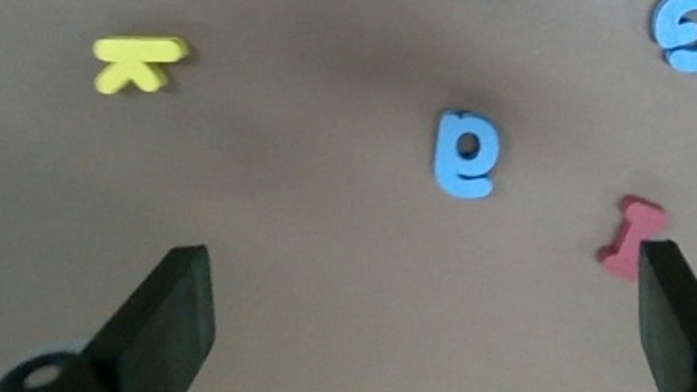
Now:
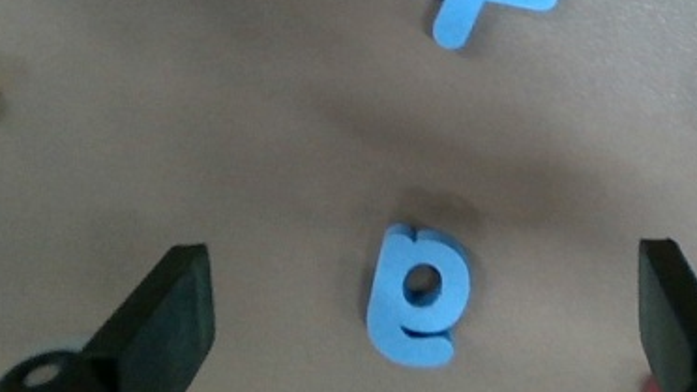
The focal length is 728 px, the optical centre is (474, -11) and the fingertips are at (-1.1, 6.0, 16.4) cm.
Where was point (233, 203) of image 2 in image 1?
[344, 105]
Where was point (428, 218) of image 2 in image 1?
[469, 104]
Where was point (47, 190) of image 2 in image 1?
[230, 105]
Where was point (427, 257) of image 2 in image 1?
[470, 128]
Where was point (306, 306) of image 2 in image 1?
[395, 166]
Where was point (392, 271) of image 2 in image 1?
[448, 138]
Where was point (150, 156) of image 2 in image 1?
[291, 80]
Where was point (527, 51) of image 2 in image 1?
out of view
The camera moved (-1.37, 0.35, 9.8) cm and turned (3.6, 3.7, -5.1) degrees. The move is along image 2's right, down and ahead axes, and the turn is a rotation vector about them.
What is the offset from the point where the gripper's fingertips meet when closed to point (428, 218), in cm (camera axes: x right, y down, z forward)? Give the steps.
In image 1: (469, 104)
Lens distortion: small
Without the rotation = (469, 104) rotated by (-3.6, -3.7, 5.1) degrees = (409, 149)
Parallax in y = 149 - 218 = -69 px
Pixels from centre = 149 - (-11) = 160 px
Depth = (focal length · move down - pixels from centre · move ahead) / parallax = (728 · 0.35 - 160 · 9.8) / (-69) = (254.8 - 1568) / (-69) = -1313.2 / (-69) = 19.0 cm
Right of the camera = (x - centre x) · depth / focal length = (428 - 474) · 19.0 / 728 = -1.2 cm
Down from the camera = (y - centre y) · depth / focal length = (218 - (-11)) · 19.0 / 728 = 6.0 cm
From the fingertips = (right, down, depth) - fingertips = (-1.2, 6.0, 19.0) - (-1.1, 6.0, 16.4) = (-0.1, 0.0, 2.6) cm
If I closed now, would that point be between the fingertips? no
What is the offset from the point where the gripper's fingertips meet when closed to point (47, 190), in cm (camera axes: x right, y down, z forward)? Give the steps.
In image 1: (230, 105)
Lens distortion: small
Without the rotation = (230, 105) rotated by (-3.6, -3.7, 5.1) degrees = (162, 131)
Parallax in x = 162 - 47 = 115 px
Pixels from centre = 162 - 474 = -312 px
Depth = (focal length · move right - pixels from centre · move ahead) / parallax = (728 · (-1.37) - (-312) · 9.8) / 115 = (-997.36 - (-3057.6)) / 115 = 2060.24 / 115 = 17.9 cm
Right of the camera = (x - centre x) · depth / focal length = (47 - 474) · 17.9 / 728 = -10.5 cm
Down from the camera = (y - centre y) · depth / focal length = (190 - (-11)) · 17.9 / 728 = 4.9 cm
From the fingertips = (right, down, depth) - fingertips = (-10.5, 4.9, 17.9) - (-1.1, 6.0, 16.4) = (-9.4, -1.1, 1.5) cm
If I closed now, would that point be between the fingertips? no
